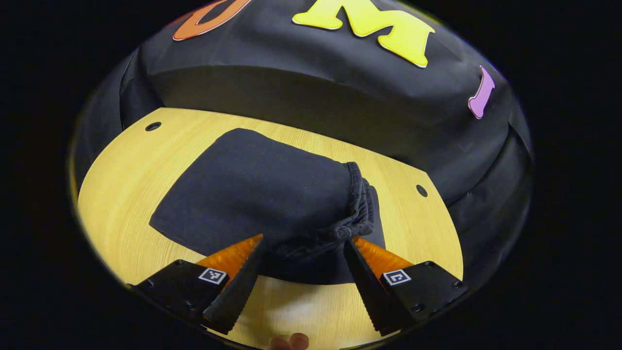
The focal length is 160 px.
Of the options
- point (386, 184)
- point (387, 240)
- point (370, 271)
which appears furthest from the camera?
point (386, 184)

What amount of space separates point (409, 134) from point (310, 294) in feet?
1.602

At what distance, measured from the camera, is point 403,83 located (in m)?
0.259

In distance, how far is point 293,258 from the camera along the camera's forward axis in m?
0.152

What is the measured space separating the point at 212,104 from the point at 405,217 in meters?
0.615

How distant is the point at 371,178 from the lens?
365mm

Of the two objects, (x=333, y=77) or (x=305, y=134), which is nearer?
(x=333, y=77)

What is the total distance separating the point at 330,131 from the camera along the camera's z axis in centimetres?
41.1

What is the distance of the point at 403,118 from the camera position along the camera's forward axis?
341 millimetres

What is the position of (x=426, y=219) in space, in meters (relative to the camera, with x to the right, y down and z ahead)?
(0.315, 0.128, 0.319)

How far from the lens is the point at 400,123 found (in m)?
0.356

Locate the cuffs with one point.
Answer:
(360, 204)

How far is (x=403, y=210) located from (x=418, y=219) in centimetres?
5.8

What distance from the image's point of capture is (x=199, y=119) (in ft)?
1.078

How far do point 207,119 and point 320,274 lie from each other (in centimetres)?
47.2

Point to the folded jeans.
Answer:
(257, 189)

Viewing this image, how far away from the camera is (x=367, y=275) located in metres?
0.081

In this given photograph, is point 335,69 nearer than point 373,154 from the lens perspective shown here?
Yes

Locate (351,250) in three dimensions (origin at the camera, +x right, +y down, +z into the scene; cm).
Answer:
(3.7, 7.4, 12.3)
